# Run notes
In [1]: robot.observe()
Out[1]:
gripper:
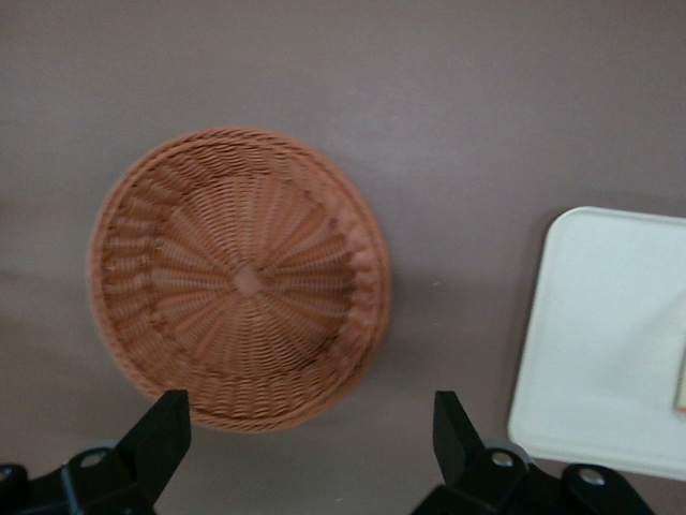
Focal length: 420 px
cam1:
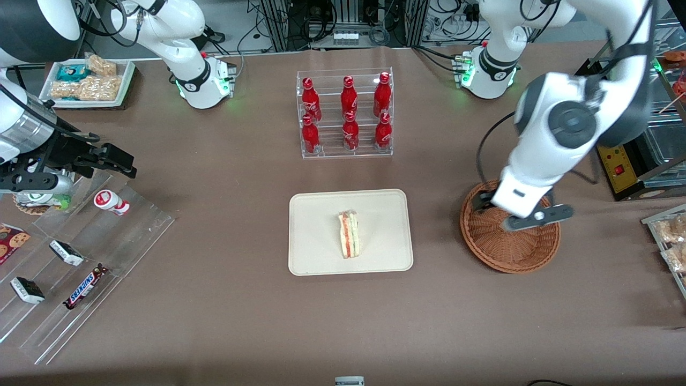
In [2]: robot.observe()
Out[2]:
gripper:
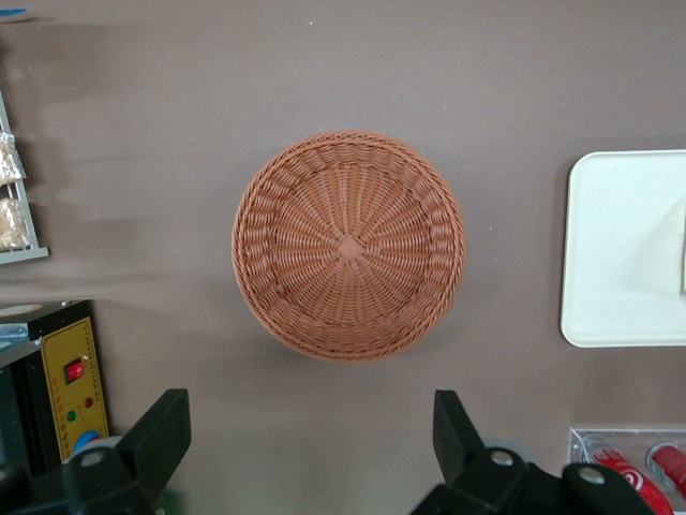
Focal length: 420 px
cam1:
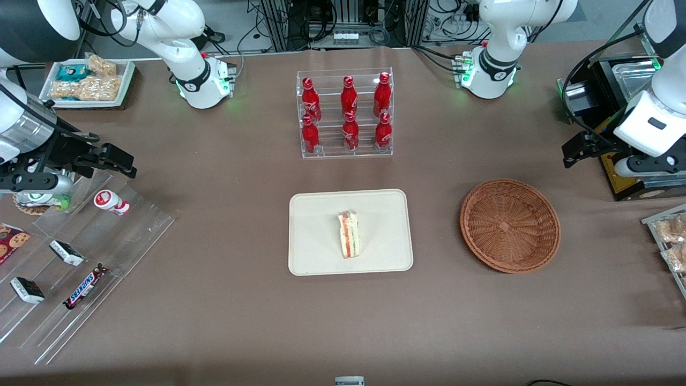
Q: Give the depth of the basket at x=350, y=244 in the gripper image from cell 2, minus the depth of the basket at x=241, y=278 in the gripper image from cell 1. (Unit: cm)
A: 13.1 cm.
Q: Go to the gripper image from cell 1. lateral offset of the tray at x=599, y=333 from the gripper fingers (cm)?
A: Right by 27.5 cm.
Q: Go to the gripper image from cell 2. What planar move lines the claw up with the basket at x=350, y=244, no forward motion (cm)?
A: Right by 2.0 cm, up by 1.0 cm.
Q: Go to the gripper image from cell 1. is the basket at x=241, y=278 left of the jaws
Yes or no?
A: Yes.
